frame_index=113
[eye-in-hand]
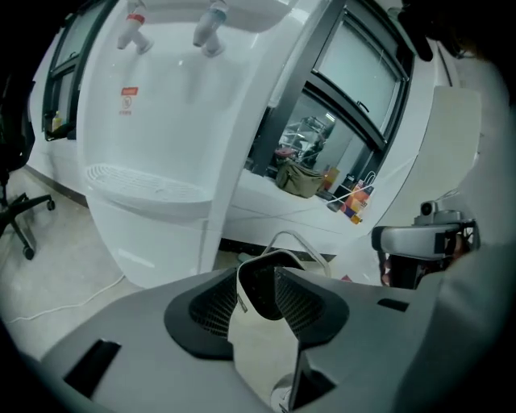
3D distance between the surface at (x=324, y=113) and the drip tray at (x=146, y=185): 1.040m
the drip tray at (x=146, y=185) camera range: 0.132m
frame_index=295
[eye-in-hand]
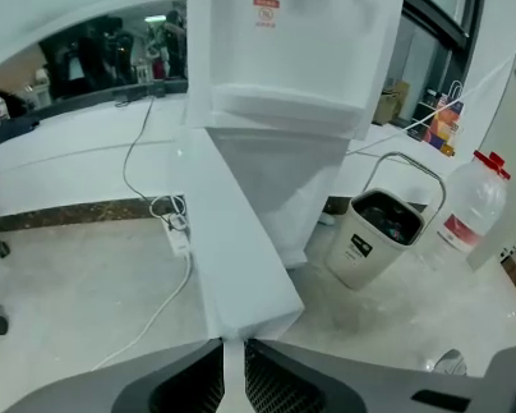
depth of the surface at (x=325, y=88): 0.295m
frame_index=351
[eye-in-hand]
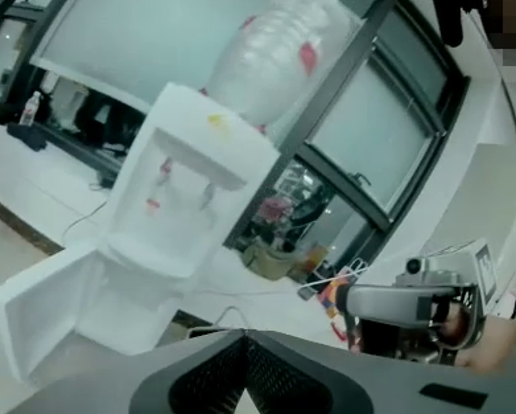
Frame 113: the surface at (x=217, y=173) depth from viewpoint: 0.150m
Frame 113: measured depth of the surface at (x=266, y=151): 0.635m
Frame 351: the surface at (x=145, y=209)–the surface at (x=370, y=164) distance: 1.252m
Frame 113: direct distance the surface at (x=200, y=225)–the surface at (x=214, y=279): 0.116m
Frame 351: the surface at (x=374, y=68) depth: 1.044m
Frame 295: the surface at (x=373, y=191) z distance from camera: 0.615m
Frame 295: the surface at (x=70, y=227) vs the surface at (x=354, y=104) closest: the surface at (x=354, y=104)
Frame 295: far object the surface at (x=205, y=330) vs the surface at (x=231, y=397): the surface at (x=205, y=330)
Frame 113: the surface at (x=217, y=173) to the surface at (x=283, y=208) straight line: 0.437m
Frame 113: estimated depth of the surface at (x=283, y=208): 0.547m
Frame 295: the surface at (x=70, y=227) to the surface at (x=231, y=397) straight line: 0.808m
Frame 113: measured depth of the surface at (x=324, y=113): 0.670m
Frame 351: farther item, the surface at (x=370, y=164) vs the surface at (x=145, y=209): the surface at (x=370, y=164)
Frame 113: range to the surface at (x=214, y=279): 0.084m
